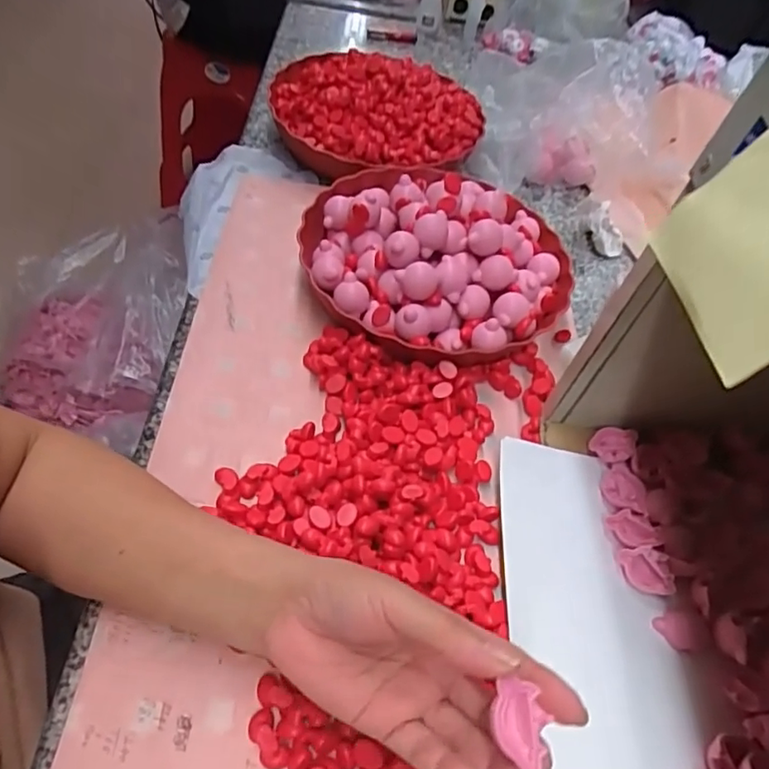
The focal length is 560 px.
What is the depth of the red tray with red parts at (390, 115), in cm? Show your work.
Edge pixels: (274, 121), (476, 99)
True span ≈ 22.6 cm
Span in the image = √((476 - 274)² + (121 - 99)²) = 203 px
Depth = focal length × true span / span in the image = 560 × 22.6 / 203 = 62.3 cm
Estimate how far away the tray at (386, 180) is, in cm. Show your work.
Edge pixels: (298, 261), (570, 261)
True span ≈ 24.0 cm
Span in the image = 570 - 298 = 272 px
Depth = focal length × true span / span in the image = 560 × 24.0 / 272 = 49.4 cm
